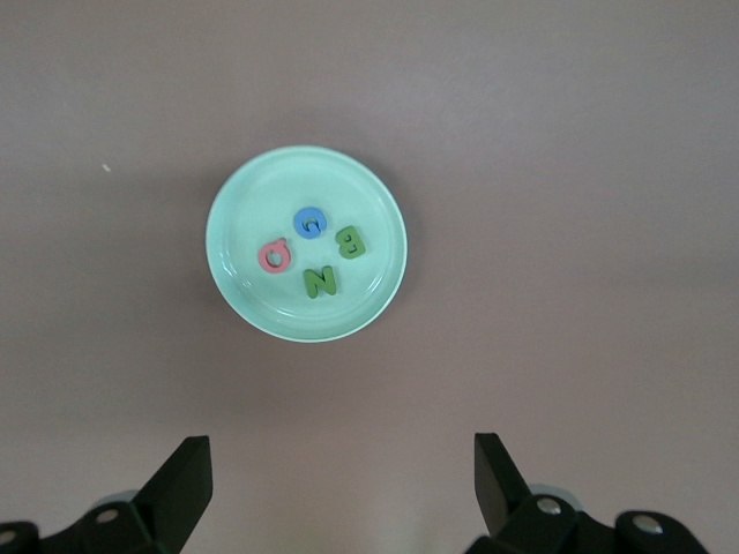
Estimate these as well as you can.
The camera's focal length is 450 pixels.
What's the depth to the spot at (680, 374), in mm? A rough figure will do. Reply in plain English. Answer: It's 509 mm away.
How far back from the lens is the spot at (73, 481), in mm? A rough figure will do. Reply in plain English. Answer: Depth: 553 mm.
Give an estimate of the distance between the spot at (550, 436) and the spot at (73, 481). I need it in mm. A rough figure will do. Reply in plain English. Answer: 591 mm
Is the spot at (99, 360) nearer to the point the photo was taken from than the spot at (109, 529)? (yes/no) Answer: No.
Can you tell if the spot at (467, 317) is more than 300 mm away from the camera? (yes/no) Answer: Yes.
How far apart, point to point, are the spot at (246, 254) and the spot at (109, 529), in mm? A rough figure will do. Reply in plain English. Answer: It comes to 377 mm.
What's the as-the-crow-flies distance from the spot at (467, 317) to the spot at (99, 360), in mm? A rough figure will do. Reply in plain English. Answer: Roughly 416 mm.
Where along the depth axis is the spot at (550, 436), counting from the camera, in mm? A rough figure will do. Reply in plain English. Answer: Depth: 533 mm.
